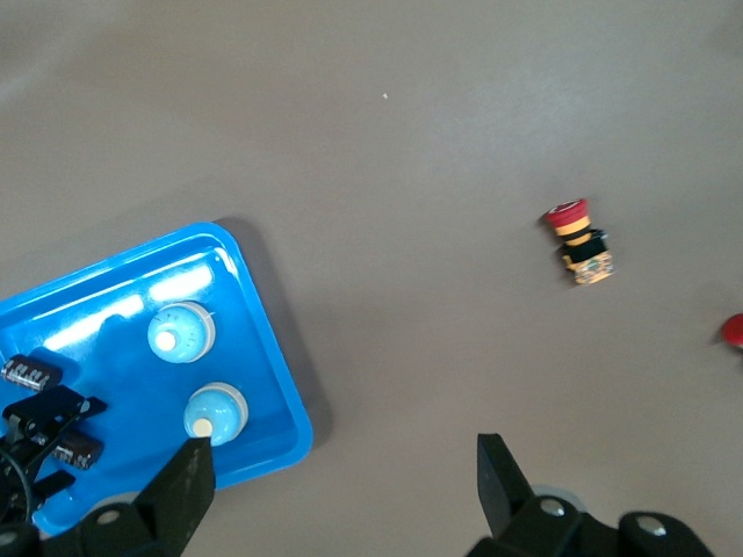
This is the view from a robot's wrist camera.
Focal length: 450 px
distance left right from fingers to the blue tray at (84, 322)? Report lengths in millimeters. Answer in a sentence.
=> For the fingers to line up with the blue tray at (84, 322), the hand should shift 300 mm left.
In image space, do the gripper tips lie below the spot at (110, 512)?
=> No.
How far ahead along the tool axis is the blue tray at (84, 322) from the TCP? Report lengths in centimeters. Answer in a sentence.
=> The forward distance from the fingertips along the gripper's pointing direction to the blue tray at (84, 322) is 32.1 cm.
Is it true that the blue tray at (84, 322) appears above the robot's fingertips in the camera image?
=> Yes.
